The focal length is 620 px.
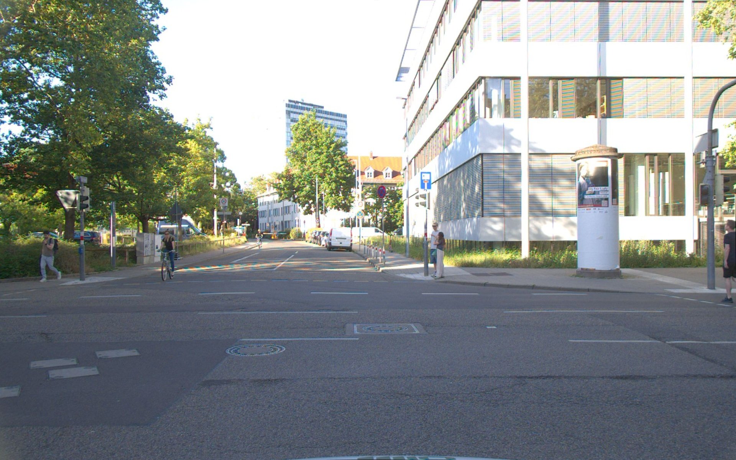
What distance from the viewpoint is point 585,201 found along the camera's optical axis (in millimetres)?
20717

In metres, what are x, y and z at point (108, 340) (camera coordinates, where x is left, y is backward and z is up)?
(3.93, -9.17, -1.61)

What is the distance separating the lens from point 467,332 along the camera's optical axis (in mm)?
9308

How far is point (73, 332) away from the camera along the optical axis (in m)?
9.81

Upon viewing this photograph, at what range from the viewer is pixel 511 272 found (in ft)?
74.7

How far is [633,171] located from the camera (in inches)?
1305

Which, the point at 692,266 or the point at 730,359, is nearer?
the point at 730,359

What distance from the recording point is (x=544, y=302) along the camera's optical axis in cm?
1382

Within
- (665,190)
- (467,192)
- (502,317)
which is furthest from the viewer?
(467,192)

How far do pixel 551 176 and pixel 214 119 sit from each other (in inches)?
1160

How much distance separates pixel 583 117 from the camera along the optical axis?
119 feet

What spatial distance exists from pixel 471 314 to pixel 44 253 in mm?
17139

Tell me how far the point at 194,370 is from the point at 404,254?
2978 centimetres

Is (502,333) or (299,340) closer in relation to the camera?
(299,340)

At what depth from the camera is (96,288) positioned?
18921 millimetres

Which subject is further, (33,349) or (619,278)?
(619,278)

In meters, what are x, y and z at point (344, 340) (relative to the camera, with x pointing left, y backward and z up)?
(0.42, -8.72, -1.53)

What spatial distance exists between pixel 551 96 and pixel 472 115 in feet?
14.7

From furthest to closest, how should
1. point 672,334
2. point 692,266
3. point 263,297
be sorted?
1. point 692,266
2. point 263,297
3. point 672,334

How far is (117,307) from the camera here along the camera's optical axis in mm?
13183

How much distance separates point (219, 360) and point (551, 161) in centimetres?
2703

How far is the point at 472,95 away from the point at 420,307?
77.0 ft

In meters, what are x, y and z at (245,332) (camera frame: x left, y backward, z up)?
(2.00, -9.67, -1.58)
